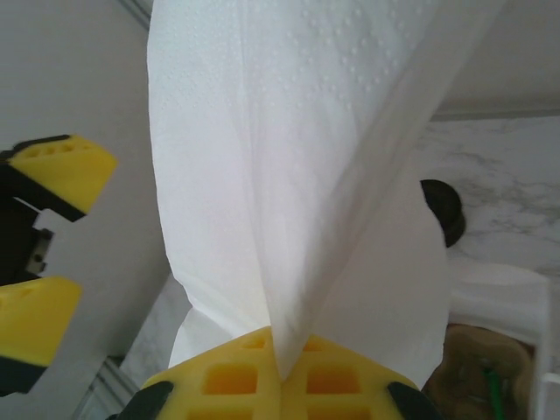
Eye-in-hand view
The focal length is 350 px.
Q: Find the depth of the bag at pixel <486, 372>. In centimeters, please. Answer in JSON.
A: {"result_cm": 42}
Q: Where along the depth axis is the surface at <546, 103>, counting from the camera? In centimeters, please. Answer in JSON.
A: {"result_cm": 55}
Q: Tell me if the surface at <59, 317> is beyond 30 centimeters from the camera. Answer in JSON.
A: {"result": false}
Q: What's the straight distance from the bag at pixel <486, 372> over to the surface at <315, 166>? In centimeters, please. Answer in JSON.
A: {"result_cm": 47}
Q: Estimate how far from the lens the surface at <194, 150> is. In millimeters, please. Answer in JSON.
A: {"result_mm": 96}
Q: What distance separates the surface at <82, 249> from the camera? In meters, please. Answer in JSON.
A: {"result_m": 0.77}
